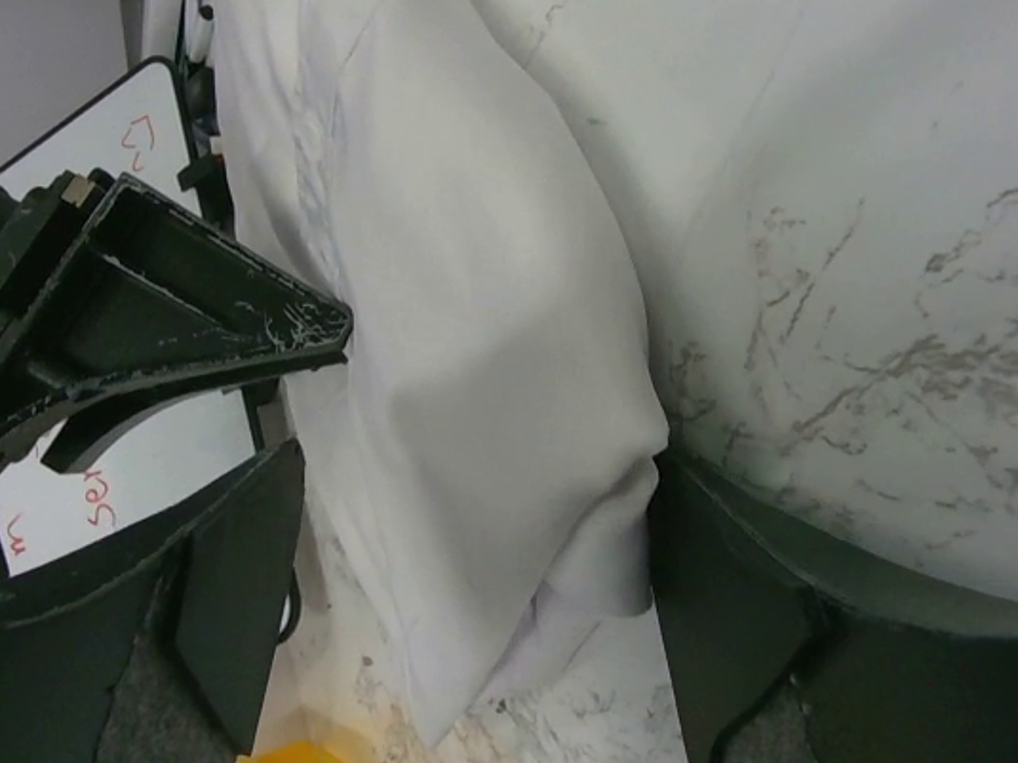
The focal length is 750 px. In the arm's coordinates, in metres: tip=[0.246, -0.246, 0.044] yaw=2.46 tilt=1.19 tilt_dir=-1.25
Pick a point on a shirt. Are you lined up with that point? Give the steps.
Shirt: pixel (470, 337)
Where the gripper would land if lowered vertically: (478, 448)
Error right in the image: about -0.005 m
Error up in the image: about 0.022 m
Image right, in the arm's axes = (cos(yaw), sin(yaw)) = (cos(2.46), sin(2.46)) = (-0.777, 0.630)
Image up, in the arm's axes = (-sin(yaw), cos(yaw)) = (-0.630, -0.777)
Move = error right * image right + error up * image up = -0.005 * (-0.777, 0.630) + 0.022 * (-0.630, -0.777) = (-0.010, -0.020) m
New position = tip + move = (0.246, -0.246) + (-0.010, -0.020) = (0.236, -0.266) m
Distance to move = sqrt((-0.010)^2 + (-0.020)^2) = 0.022 m
Lined up (within 0.02 m)? 0.022 >= 0.02, so no
